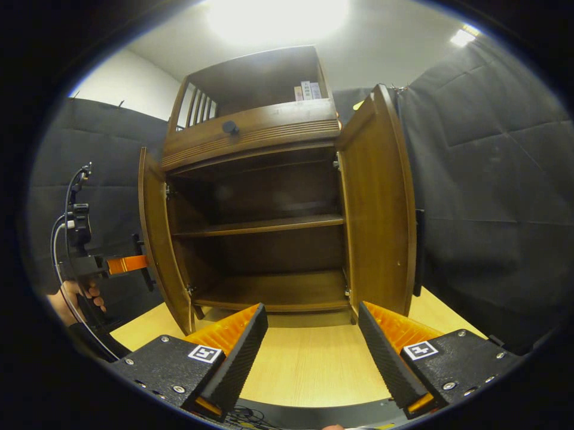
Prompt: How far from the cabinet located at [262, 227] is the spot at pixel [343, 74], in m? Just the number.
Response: 1.554

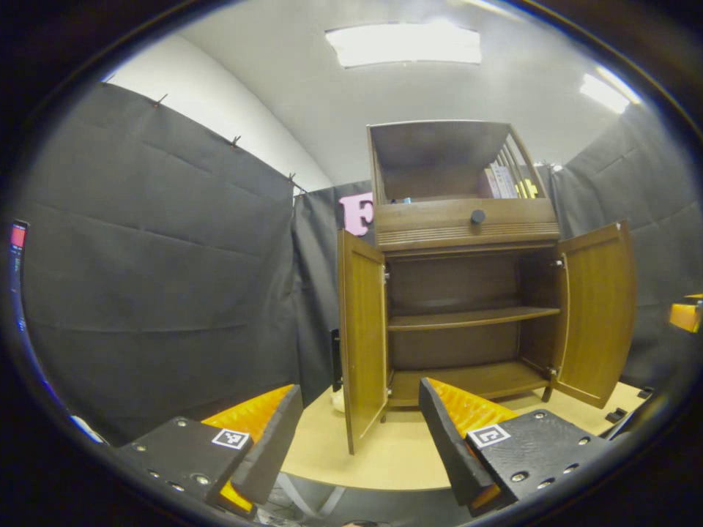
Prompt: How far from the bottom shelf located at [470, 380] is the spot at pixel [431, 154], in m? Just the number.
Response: 1.208

